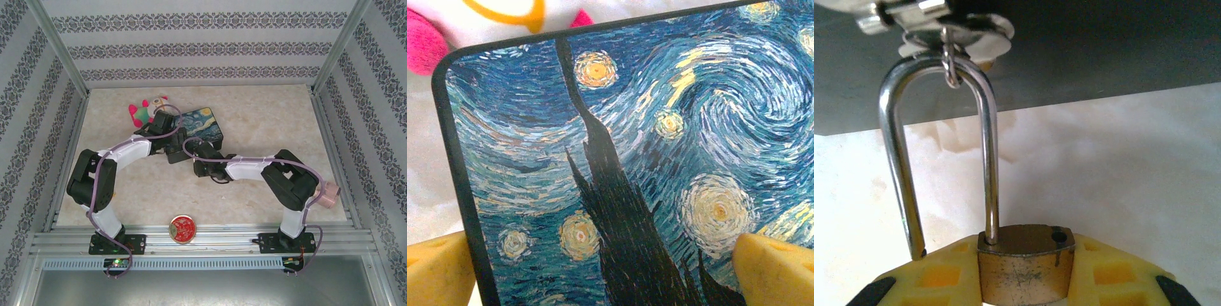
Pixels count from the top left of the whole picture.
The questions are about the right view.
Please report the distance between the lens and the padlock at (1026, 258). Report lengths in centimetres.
7.2 cm.
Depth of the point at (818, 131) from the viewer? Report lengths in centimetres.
12.3 cm.
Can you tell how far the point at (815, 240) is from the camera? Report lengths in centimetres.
12.9 cm.
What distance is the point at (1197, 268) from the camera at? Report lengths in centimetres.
8.4 cm.
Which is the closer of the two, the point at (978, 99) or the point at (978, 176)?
The point at (978, 99).
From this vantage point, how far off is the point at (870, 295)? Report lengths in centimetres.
5.6 cm.
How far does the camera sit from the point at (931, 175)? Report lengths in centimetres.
11.4 cm.
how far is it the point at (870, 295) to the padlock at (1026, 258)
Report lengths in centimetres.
3.9 cm.
